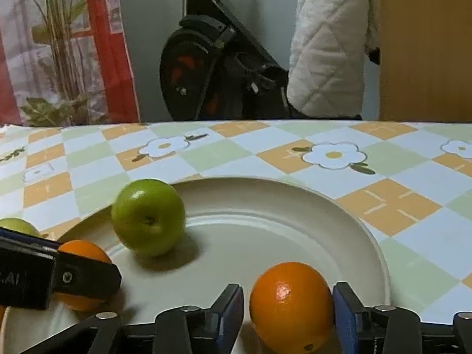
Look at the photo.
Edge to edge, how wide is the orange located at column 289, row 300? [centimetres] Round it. 3 cm
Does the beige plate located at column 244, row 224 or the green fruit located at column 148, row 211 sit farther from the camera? the beige plate
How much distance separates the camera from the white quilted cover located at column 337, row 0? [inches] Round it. 25 in
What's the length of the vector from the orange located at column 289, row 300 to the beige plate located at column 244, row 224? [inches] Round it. 4 in
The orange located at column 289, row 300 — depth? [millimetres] 129 mm
